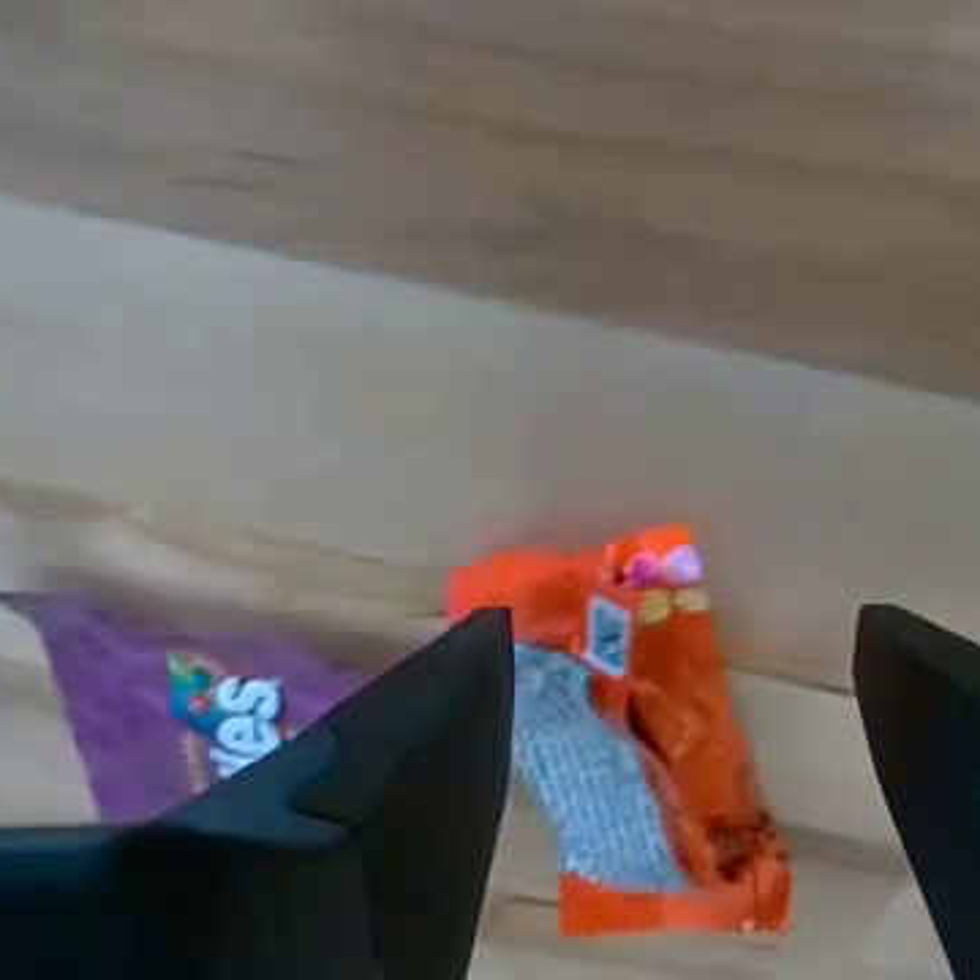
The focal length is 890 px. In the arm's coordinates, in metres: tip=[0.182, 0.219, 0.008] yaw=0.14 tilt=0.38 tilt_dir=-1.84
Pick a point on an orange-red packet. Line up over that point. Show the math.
Orange-red packet: pixel (624, 736)
Going straight down, the gripper lands at: (718, 555)
Gap right in the image ≈ -0.012 m
Gap up in the image ≈ -0.025 m
Image right, in the arm's axes = (cos(yaw), sin(yaw)) = (cos(0.14), sin(0.14)) = (0.990, 0.140)
Image up, in the arm's axes = (-sin(yaw), cos(yaw)) = (-0.140, 0.990)
Move = gap right · image right + gap up · image up = -0.012 · (0.990, 0.140) + (-0.025) · (-0.140, 0.990) = (-0.008, -0.026) m
New position = tip + move = (0.182, 0.219) + (-0.008, -0.026) = (0.174, 0.193) m
Length of the move = √((-0.008)² + (-0.026)²) = 0.027 m
Lined up before the move (within 0.02 m)? 0.027 ≥ 0.02, so no
